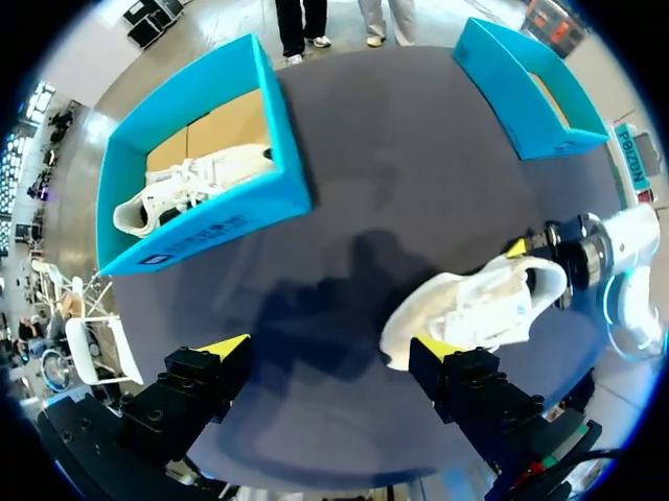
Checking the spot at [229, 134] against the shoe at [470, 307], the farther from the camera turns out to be the spot at [229, 134].
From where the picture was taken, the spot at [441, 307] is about 24.0 centimetres away.
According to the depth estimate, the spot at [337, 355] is 31.2 centimetres from the camera.
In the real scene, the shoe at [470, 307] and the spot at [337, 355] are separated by 20.3 centimetres, point to point.
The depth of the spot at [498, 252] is 28.7 centimetres.
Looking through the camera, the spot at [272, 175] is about 17.7 centimetres away.
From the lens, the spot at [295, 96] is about 32.5 centimetres away.
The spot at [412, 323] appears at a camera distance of 24.3 centimetres.
